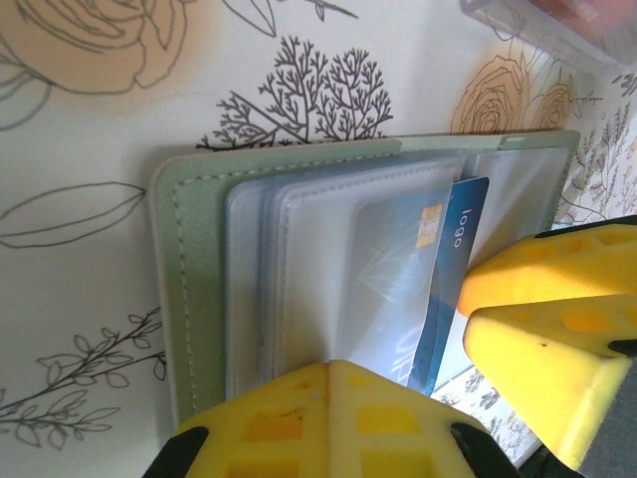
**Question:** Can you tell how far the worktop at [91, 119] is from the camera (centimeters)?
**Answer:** approximately 5.4cm

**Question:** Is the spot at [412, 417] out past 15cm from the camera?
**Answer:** nope

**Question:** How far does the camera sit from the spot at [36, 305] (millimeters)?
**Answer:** approximately 59mm

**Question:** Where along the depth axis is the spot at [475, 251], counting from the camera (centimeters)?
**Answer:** approximately 13.1cm

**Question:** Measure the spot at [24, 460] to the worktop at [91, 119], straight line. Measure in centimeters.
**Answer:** approximately 6.1cm

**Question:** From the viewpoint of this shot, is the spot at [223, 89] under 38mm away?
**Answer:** nope

